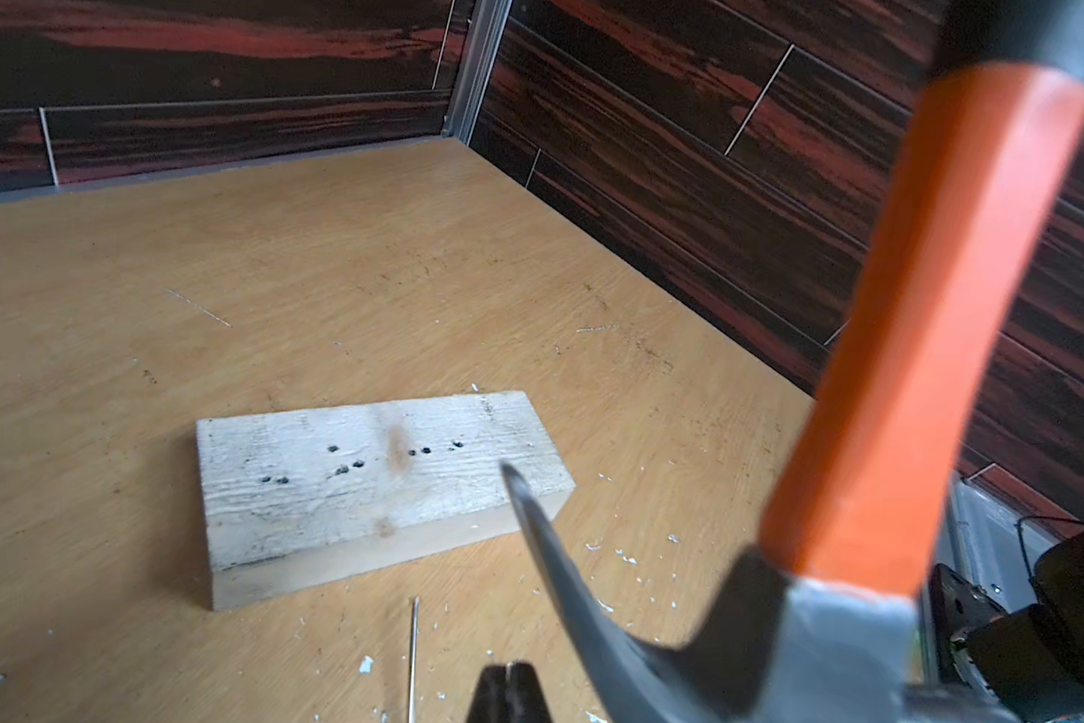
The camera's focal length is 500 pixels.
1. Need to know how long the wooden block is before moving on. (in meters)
0.20 m
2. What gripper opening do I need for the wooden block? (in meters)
0.08 m
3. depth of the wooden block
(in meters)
0.25 m
